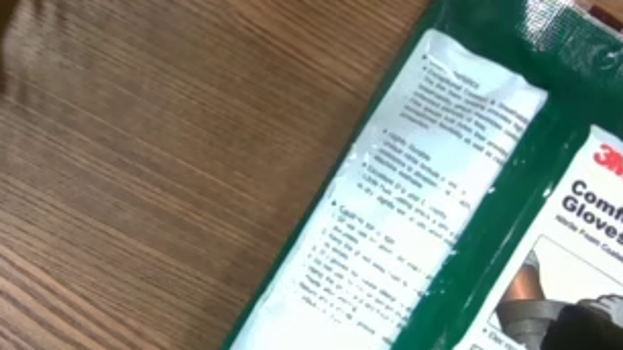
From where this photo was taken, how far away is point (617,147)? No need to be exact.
Approx. 27 cm.
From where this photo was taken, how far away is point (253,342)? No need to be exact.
Approx. 25 cm.
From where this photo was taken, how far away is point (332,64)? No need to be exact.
Approx. 26 cm.
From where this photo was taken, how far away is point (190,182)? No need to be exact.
Approx. 26 cm.
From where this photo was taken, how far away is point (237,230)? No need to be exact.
Approx. 26 cm.
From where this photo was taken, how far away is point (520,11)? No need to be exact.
Approx. 27 cm.
